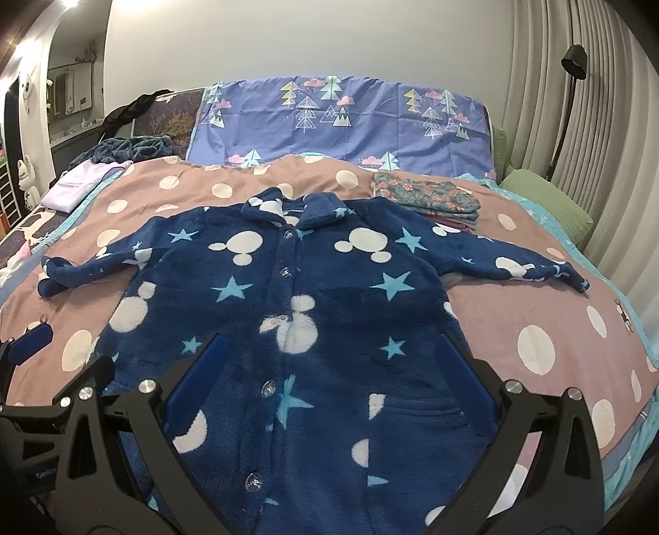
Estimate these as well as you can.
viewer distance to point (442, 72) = 102 centimeters
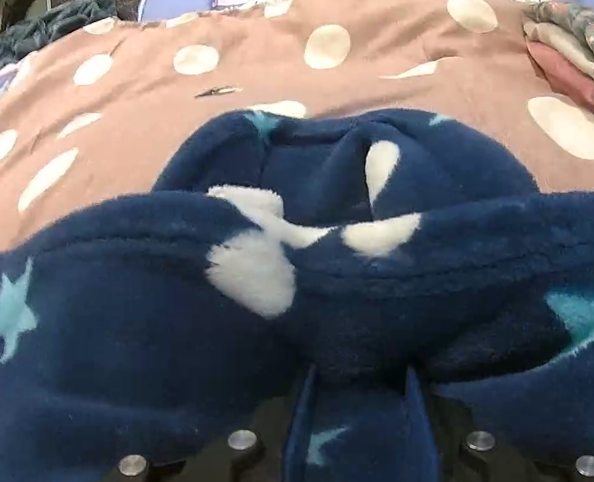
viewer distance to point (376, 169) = 13 centimeters
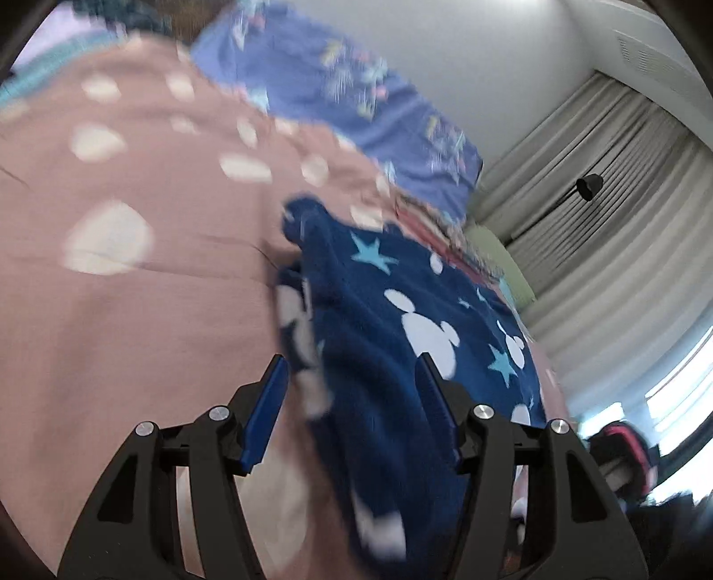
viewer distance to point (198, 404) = 11 centimeters
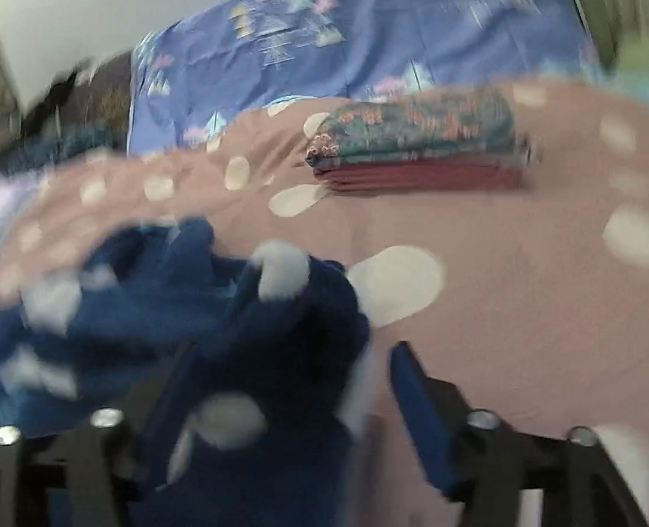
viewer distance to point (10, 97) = 237 centimeters
